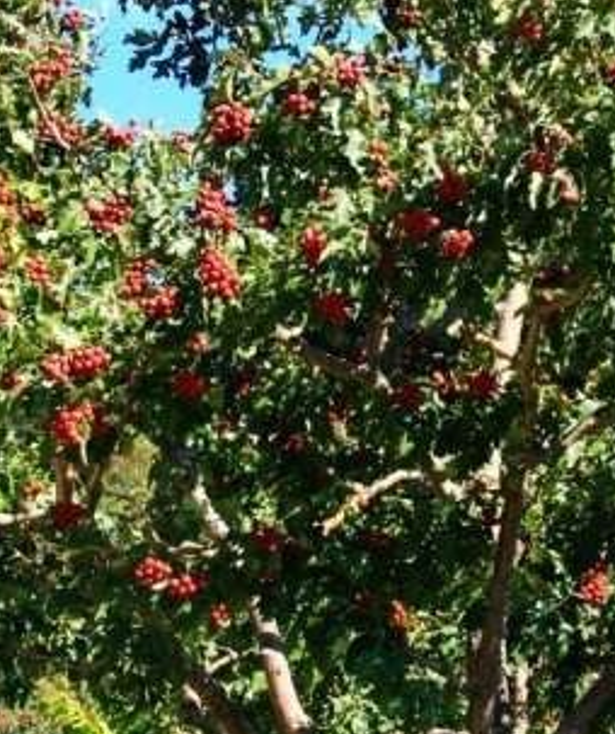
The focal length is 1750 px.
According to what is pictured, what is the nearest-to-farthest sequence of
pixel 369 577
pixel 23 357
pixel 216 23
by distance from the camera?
pixel 23 357, pixel 369 577, pixel 216 23

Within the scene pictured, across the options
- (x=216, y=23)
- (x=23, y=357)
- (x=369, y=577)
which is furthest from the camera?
(x=216, y=23)

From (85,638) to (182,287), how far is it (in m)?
2.26

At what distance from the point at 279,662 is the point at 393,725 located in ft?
4.78

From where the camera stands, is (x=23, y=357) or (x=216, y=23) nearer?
(x=23, y=357)

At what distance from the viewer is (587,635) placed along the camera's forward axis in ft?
29.0

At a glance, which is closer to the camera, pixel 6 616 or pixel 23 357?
pixel 23 357

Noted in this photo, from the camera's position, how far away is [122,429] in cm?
692

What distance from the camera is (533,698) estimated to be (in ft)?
31.4

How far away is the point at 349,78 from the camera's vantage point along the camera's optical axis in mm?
7233

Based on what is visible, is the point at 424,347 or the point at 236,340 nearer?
the point at 236,340

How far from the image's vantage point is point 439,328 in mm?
7742

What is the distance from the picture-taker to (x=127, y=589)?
734 cm

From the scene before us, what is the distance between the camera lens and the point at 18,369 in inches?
255

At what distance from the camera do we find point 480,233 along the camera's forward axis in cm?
667

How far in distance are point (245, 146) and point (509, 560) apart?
7.28 feet

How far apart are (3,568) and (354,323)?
1910 millimetres

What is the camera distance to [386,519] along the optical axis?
27.8 ft

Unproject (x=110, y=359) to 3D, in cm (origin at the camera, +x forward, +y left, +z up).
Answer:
(663, 74, 3)

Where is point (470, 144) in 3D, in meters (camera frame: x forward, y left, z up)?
(6.83, -0.64, 0.87)

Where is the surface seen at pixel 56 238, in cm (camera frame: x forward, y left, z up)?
(717, 102, 52)

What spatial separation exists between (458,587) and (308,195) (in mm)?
2106

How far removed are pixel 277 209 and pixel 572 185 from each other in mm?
1803
